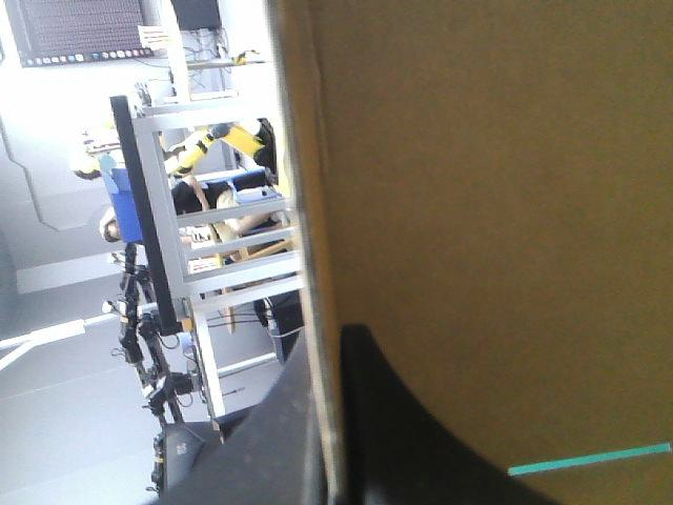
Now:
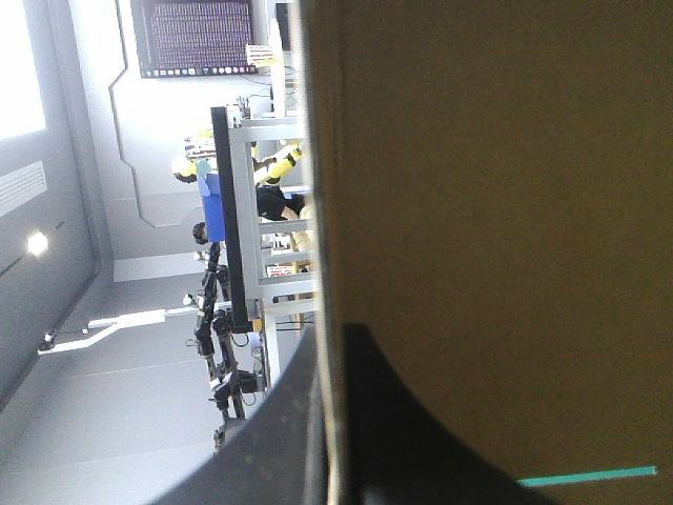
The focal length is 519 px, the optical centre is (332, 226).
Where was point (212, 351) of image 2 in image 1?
[141, 358]
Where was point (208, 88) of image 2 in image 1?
[101, 76]
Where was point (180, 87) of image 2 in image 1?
[68, 76]
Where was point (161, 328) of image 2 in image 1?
[82, 340]
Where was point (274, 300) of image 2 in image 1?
[202, 296]
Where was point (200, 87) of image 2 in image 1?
[91, 75]
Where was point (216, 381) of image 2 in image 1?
[149, 388]
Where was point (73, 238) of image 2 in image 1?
out of view
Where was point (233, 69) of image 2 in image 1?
[126, 53]
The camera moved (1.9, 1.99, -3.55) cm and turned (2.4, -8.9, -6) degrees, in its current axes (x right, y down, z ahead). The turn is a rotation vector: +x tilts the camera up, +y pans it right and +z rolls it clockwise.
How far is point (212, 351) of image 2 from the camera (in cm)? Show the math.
In image 1: (141, 358)
Lens distortion: small
Corrected for the turn = (141, 358) rotated by (-2.4, 8.9, 6) degrees = (213, 359)
Disparity in y = 359 - 351 = 8 px, too small to triangulate
Estimated depth ~ 244.6 cm
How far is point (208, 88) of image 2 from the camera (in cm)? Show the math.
In image 1: (101, 76)
Lens distortion: small
Corrected for the turn = (101, 76) rotated by (-2.4, 8.9, 6) degrees = (208, 89)
Disparity in y = 89 - 88 = 1 px, too small to triangulate
Estimated depth ~ 587.8 cm
